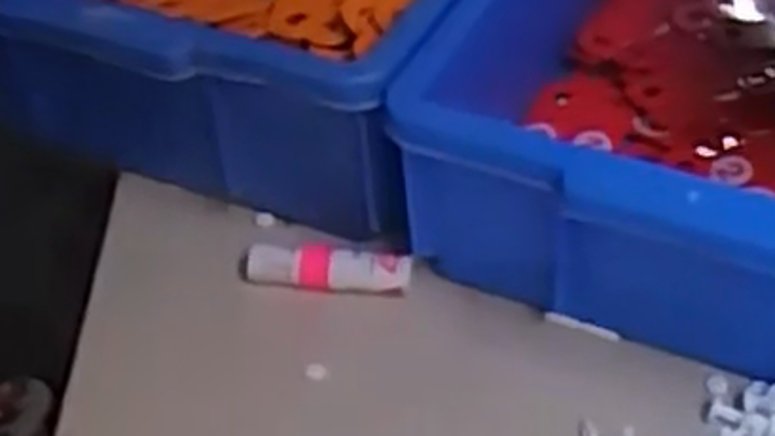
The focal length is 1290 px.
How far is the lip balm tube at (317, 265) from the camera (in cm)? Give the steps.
Edges: (243, 259), (410, 276)
Physical span ≈ 6.8 cm
Span in the image = √((410 − 243)² + (276 − 259)²) = 168 px
Distance = focal length × physical span / span in the image = 1290 × 6.8 / 168 = 52.2 cm
